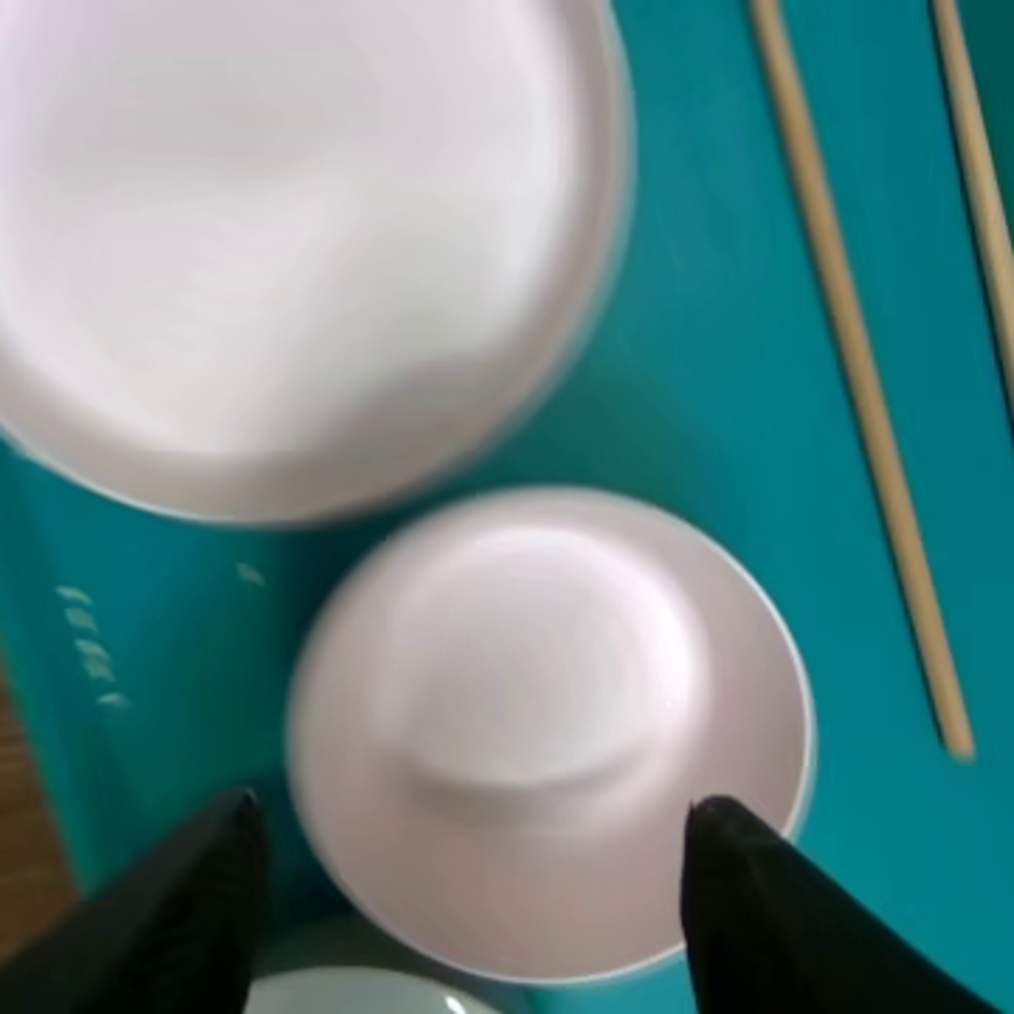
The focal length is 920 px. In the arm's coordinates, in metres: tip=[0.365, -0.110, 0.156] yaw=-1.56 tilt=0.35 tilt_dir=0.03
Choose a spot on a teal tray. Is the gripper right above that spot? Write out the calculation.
Teal tray: pixel (147, 606)
Going straight down, the gripper lands at: (477, 577)
Gap right in the picture ~ -0.091 m
Gap up in the picture ~ -0.012 m
Picture right, in the arm's axes = (cos(yaw), sin(yaw)) = (cos(-1.56), sin(-1.56)) = (0.011, -1.000)
Picture up, in the arm's axes = (-sin(yaw), cos(yaw)) = (1.000, 0.011)
Move = gap right * picture right + gap up * picture up = -0.091 * (0.011, -1.000) + (-0.012) * (1.000, 0.011) = (-0.013, 0.091) m
Target = tip + move = (0.365, -0.110) + (-0.013, 0.091) = (0.352, -0.019) m
Length of the move = sqrt((-0.013)**2 + 0.091**2) = 0.092 m
Lined up (within 0.02 m)? 0.092 >= 0.02, so no
